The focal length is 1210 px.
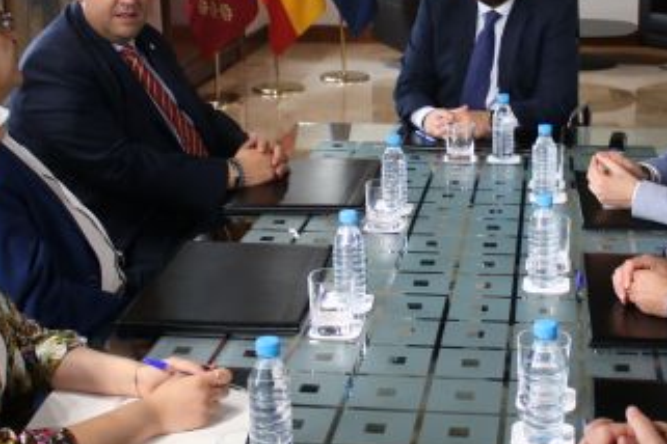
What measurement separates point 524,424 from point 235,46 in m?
7.82

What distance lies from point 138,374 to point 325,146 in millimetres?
1730

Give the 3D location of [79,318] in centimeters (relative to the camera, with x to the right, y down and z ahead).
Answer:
(-50, 19, 245)

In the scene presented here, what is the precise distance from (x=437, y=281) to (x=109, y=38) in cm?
141

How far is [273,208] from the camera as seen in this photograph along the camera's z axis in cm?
281

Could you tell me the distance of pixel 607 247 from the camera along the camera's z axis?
248 centimetres

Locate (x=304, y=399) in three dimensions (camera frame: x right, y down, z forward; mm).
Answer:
(-42, 262, 1808)

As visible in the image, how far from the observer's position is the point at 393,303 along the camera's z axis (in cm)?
217

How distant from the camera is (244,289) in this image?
2.24 m

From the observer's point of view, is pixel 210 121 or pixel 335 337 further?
pixel 210 121

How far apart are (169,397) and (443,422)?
38 cm

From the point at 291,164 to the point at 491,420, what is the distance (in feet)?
5.32

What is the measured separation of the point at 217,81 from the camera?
7940mm

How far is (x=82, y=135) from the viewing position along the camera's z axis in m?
3.15

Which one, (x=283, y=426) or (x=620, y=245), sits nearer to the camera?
(x=283, y=426)

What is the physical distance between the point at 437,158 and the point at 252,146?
1.66ft

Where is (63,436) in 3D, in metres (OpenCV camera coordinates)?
(-0.34, 0.27, 1.59)

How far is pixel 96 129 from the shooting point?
3159 millimetres

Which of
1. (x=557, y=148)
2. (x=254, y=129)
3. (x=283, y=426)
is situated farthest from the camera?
(x=254, y=129)

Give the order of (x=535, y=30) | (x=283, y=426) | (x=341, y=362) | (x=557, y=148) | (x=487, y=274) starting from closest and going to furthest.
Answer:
(x=283, y=426), (x=341, y=362), (x=487, y=274), (x=557, y=148), (x=535, y=30)

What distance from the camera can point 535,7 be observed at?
4030 mm

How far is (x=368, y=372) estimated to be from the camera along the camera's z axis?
1890 millimetres

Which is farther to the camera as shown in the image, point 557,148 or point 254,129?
point 254,129
